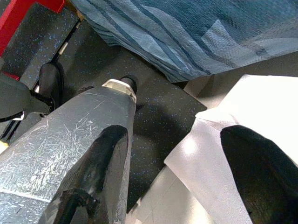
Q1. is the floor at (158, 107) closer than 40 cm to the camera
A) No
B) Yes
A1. A

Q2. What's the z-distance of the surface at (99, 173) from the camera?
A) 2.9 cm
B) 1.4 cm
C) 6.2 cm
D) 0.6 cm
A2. C

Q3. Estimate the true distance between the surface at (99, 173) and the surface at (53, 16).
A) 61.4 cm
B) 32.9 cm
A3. A

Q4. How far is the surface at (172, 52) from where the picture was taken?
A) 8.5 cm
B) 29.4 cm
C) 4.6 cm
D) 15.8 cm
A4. B

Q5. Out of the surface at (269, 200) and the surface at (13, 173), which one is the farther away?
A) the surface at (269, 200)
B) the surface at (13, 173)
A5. B

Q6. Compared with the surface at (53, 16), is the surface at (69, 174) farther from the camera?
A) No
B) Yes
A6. A

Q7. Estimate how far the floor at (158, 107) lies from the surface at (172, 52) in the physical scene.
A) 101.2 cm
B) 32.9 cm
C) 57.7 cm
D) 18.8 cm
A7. B

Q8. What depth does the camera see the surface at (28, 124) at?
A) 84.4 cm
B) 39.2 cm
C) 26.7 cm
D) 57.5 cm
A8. D

